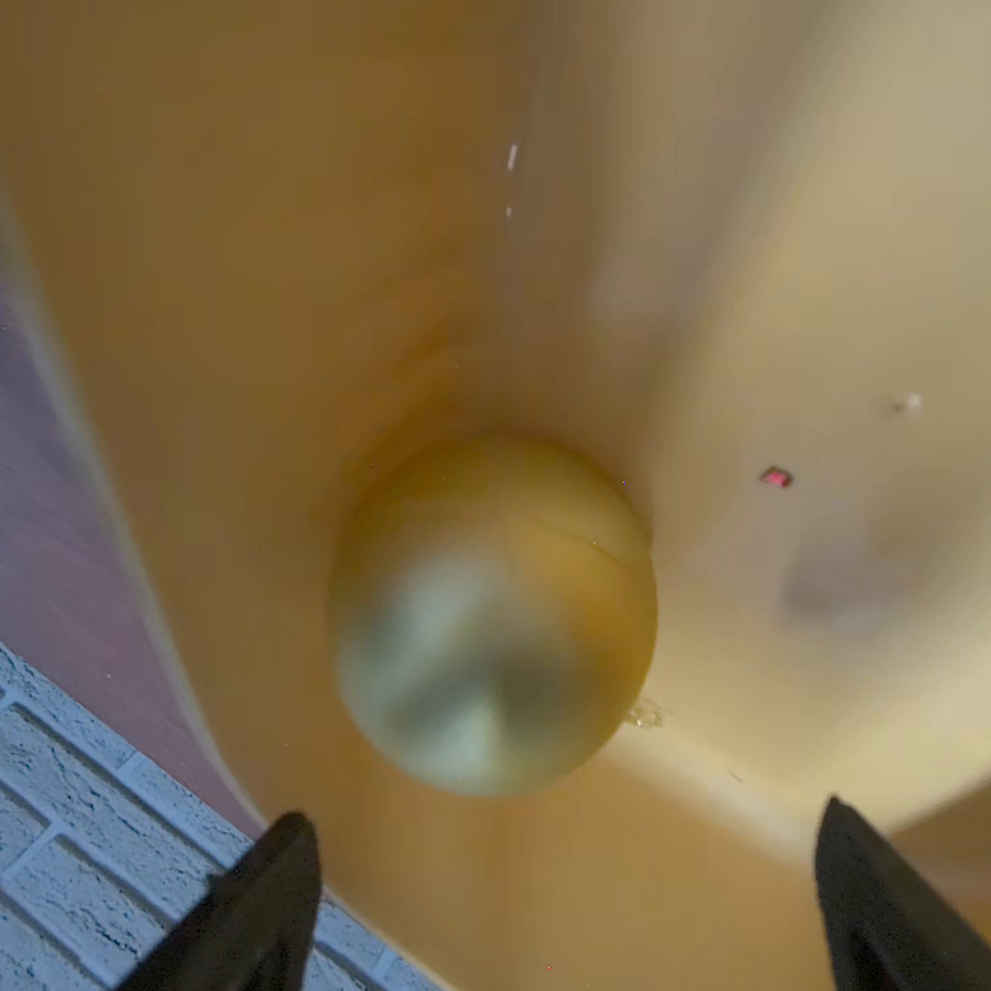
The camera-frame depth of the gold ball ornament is 103 millimetres.
